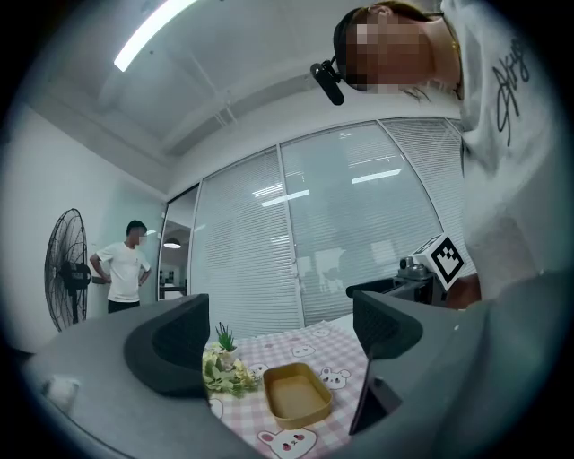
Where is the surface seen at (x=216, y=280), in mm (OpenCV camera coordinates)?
(-625, 459, 1077)

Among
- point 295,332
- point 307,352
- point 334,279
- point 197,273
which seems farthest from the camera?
point 197,273

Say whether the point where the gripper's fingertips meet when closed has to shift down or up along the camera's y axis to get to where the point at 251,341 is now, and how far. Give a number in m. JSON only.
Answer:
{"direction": "down", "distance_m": 0.444}

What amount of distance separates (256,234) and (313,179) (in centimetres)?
65.3

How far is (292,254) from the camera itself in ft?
3.043

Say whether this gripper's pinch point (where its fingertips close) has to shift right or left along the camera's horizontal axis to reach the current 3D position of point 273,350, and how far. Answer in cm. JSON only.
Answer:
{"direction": "left", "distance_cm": 6.0}

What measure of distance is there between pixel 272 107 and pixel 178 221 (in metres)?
2.574

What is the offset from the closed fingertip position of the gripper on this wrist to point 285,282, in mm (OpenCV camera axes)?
(-19, 319, 777)

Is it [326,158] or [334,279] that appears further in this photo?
[326,158]

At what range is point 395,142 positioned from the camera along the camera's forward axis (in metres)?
0.924

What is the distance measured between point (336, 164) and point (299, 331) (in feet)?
3.954

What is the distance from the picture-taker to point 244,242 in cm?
109.7

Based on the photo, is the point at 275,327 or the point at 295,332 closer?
the point at 295,332

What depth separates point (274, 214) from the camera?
1082mm

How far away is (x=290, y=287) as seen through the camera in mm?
868

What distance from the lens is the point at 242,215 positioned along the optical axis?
119.4 centimetres

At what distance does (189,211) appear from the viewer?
195.5 centimetres

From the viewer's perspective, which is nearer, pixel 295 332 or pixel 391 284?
pixel 391 284

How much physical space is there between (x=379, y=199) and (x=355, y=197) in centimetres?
17.9

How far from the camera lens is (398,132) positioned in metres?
0.954

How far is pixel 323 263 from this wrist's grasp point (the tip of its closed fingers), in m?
0.803

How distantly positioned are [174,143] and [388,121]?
3265 millimetres

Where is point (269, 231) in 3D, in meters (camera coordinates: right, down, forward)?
(-0.139, 0.026, 1.051)

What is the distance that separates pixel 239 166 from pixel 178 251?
1.655 meters

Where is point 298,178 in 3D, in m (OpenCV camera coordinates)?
(0.094, -0.428, 1.120)

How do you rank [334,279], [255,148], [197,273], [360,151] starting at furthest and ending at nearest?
[255,148], [197,273], [360,151], [334,279]

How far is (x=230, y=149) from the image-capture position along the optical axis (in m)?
1.602
